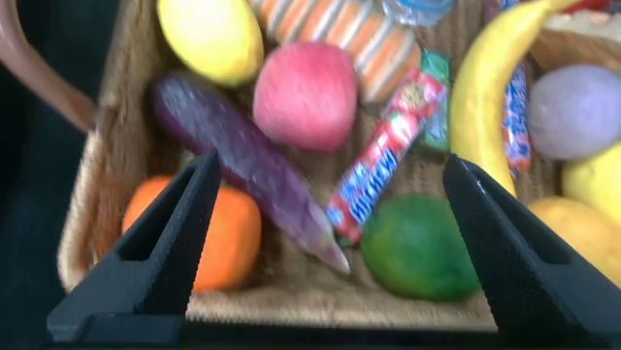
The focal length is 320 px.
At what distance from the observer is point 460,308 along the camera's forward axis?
6.90 inches

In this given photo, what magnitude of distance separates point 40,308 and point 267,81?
20.5 cm

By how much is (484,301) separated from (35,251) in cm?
28.6

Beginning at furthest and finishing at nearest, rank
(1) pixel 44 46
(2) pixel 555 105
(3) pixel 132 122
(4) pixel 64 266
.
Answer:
(1) pixel 44 46 → (2) pixel 555 105 → (3) pixel 132 122 → (4) pixel 64 266

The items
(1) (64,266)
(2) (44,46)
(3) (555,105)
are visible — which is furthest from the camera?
(2) (44,46)

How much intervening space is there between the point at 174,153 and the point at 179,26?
8.5 cm

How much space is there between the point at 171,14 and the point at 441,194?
0.759 feet

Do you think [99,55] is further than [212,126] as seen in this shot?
Yes

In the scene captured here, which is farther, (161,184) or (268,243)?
(268,243)

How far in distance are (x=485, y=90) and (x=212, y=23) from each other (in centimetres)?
19.6

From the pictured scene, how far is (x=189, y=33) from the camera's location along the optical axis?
0.652 ft

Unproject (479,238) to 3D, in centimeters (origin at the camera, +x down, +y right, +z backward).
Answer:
(2.0, 5.7, -10.4)

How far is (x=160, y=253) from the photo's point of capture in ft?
0.267

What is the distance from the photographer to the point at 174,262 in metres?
0.086

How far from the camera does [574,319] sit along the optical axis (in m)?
0.066

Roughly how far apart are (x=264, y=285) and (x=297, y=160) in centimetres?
9.3

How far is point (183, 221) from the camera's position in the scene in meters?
0.093

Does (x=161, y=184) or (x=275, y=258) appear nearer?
(x=161, y=184)

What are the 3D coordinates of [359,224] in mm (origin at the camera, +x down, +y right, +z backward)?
(30, 34, -208)

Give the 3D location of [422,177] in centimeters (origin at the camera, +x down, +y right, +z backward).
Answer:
(-0.1, 9.1, -25.1)

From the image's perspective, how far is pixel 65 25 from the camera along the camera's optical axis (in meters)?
0.247

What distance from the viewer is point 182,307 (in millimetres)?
93

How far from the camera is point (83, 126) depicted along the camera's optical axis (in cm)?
16.0
